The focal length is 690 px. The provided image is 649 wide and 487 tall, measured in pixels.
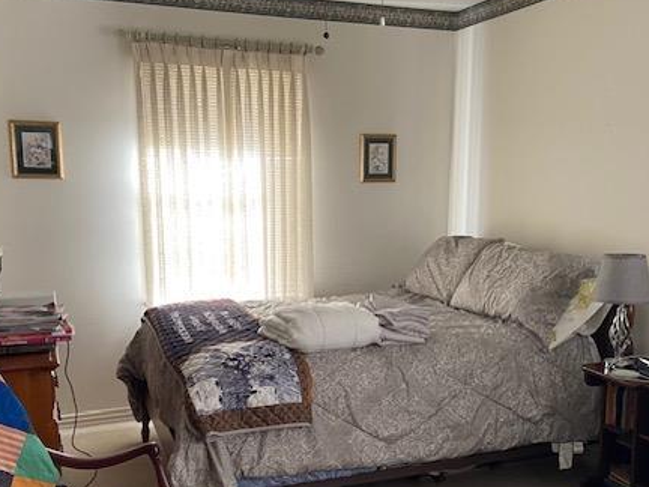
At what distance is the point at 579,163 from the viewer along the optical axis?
12.5 ft

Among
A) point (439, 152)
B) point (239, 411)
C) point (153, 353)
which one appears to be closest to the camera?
point (239, 411)

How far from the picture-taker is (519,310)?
334 centimetres

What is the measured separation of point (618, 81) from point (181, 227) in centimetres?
257

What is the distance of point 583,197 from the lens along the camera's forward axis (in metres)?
3.77

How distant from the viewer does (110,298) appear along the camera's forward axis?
4.19 metres

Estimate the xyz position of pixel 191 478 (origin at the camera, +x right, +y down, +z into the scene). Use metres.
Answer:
(-0.50, 0.88, 2.55)

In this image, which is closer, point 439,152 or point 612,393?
point 612,393

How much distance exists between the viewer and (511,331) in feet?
10.7

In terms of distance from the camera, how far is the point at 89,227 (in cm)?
412

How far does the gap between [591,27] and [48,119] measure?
3.02 meters

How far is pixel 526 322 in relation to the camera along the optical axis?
326 cm

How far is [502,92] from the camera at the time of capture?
4.47 metres

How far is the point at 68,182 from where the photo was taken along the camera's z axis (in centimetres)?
407

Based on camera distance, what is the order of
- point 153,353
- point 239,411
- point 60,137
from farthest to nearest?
point 60,137, point 153,353, point 239,411

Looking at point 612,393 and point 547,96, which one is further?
point 547,96

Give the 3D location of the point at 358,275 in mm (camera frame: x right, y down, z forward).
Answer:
(235, 226, 4792)

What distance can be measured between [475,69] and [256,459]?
3.18 meters

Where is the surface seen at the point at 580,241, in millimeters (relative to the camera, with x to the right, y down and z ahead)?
(1412, -11, 3792)

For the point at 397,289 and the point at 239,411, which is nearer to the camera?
the point at 239,411

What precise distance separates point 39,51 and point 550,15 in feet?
9.46

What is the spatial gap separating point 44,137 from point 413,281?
7.57 ft

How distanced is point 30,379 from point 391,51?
3.22 m
